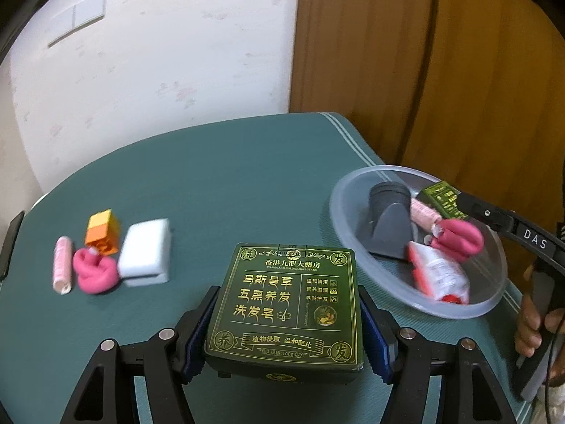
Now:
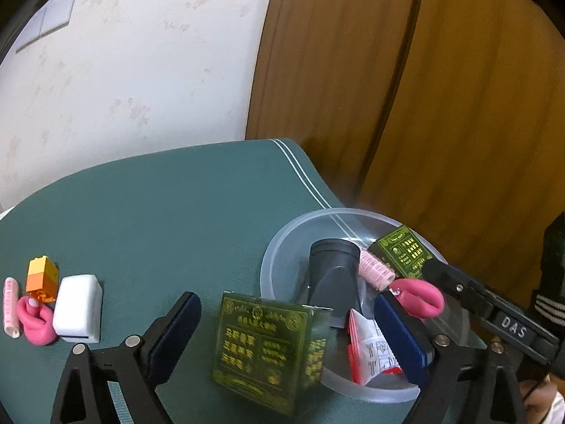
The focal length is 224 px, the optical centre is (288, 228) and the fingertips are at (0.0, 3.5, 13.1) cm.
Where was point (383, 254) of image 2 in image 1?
[429, 201]
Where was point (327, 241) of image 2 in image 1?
[384, 184]
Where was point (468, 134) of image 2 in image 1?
[490, 103]
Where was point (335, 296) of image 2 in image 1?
[394, 230]
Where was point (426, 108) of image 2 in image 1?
[453, 84]
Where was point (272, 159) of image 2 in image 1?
[320, 128]
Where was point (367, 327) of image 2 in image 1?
[428, 252]
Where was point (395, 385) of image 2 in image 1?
[464, 301]
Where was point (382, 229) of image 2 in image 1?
[425, 184]
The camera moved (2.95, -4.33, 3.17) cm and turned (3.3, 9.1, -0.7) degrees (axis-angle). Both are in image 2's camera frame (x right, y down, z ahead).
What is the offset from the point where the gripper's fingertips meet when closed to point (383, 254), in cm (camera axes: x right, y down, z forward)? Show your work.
In image 1: (429, 201)
Lens distortion: too large to triangulate
Depth ≈ 21.8 cm
Right of the camera ≈ 9.8 cm
Down from the camera ≈ 2.7 cm
Offset = (right, down, depth) - fingertips = (9.8, 2.7, 21.8) - (0.0, 3.5, 13.1) = (9.8, -0.8, 8.7) cm
If I closed now, would that point be between the fingertips? no
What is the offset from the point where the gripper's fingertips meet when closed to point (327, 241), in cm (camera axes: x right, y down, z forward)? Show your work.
In image 1: (384, 184)
Lens distortion: too large to triangulate
Depth ≈ 19.8 cm
Right of the camera = (x - centre x) * depth / focal length = (327 - 288) * 19.8 / 224 = 3.4 cm
Down from the camera = (y - centre y) * depth / focal length = (241 - 228) * 19.8 / 224 = 1.1 cm
Offset = (right, down, depth) - fingertips = (3.4, 1.1, 19.8) - (0.0, 3.5, 13.1) = (3.4, -2.4, 6.7) cm
If I closed now, would that point be between the fingertips? no
